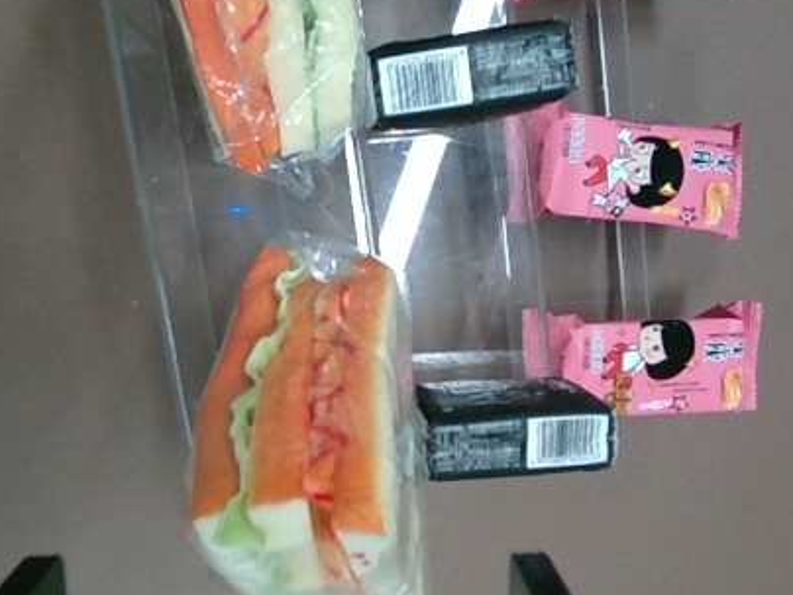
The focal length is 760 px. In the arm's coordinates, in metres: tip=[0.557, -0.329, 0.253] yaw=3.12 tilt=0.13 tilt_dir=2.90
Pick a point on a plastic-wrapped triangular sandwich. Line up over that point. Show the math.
Plastic-wrapped triangular sandwich: at (305, 448)
Going straight down, the gripper lands at: (293, 542)
Offset right in the picture ≈ 0.004 m
Offset up in the picture ≈ 0.017 m
Picture right, in the arm's axes = (cos(yaw), sin(yaw)) = (cos(3.12), sin(3.12)) = (-1.000, 0.022)
Picture up, in the arm's axes = (-sin(yaw), cos(yaw)) = (-0.022, -1.000)
Move = offset right × picture right + offset up × picture up = 0.004 × (-1.000, 0.022) + 0.017 × (-0.022, -1.000) = (-0.004, -0.017) m
New position = tip + move = (0.557, -0.329) + (-0.004, -0.017) = (0.553, -0.346) m
Length of the move = √((-0.004)² + (-0.017)²) = 0.017 m
Already lined up (within 0.02 m)? 0.017 < 0.02, so yes
